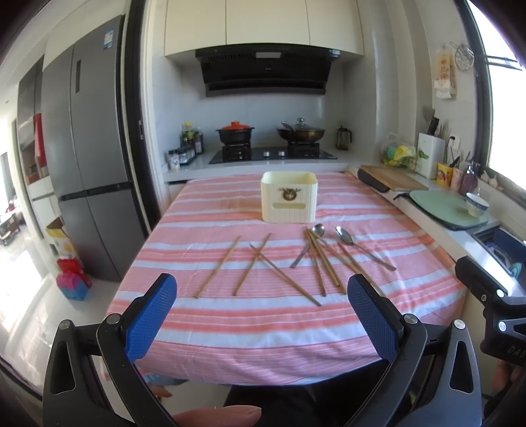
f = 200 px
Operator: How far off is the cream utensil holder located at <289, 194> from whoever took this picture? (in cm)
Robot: Around 55.9 cm.
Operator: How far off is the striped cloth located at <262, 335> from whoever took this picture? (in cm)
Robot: Around 28.9 cm.
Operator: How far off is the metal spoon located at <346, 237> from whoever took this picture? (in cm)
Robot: Around 50.1 cm.
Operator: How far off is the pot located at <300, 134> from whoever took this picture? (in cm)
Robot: Around 112.3 cm.
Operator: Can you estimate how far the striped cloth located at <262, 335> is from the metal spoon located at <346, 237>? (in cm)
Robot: Around 33.6 cm.
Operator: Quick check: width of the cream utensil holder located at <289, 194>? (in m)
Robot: Around 0.158 m.
